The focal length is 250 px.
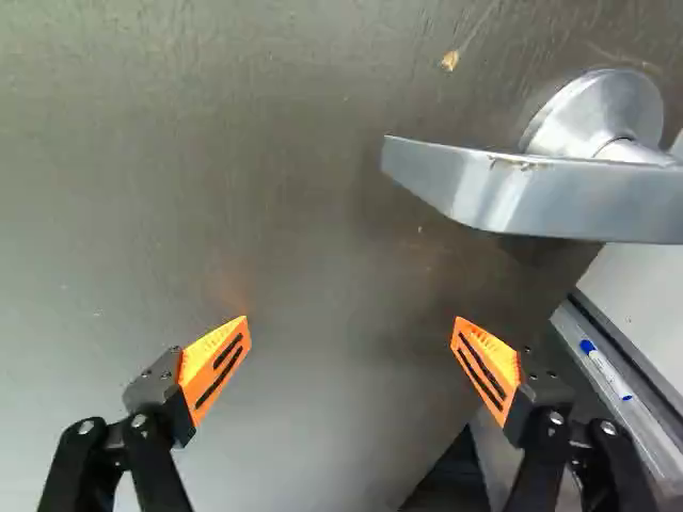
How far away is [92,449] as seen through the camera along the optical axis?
0.088m

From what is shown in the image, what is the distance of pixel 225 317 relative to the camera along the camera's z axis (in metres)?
0.203

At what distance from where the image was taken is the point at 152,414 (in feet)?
0.330

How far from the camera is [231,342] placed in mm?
151

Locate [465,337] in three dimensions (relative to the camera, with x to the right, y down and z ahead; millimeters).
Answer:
(74, 46, 164)

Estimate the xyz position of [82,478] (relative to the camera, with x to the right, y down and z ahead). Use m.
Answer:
(-0.087, 0.069, 0.078)

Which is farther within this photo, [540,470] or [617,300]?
[617,300]

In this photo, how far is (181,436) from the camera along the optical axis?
0.314ft

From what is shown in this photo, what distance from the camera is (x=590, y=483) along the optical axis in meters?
0.095

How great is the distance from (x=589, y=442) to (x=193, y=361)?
0.181 m

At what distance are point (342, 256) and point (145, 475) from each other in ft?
0.495

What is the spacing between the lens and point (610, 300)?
0.510 meters

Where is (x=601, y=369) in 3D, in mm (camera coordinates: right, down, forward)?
(451, 186, 449)

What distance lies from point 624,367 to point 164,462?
662mm

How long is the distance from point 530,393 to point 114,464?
17.1 centimetres

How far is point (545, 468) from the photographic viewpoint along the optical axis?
0.085 m

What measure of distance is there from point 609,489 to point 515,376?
0.047 metres

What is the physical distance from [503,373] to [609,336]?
0.581 metres

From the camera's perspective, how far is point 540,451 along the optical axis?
91mm
